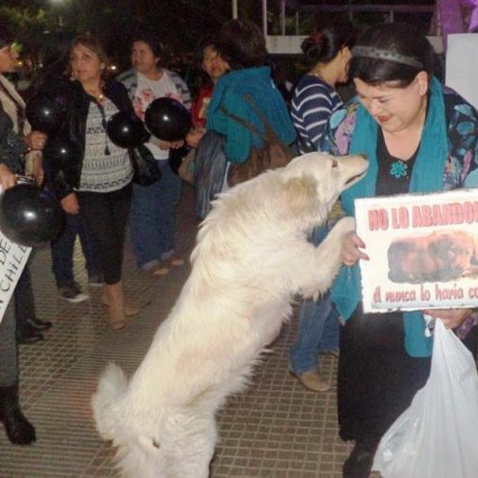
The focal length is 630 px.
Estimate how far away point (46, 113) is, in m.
4.30
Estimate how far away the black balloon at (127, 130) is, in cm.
461.3
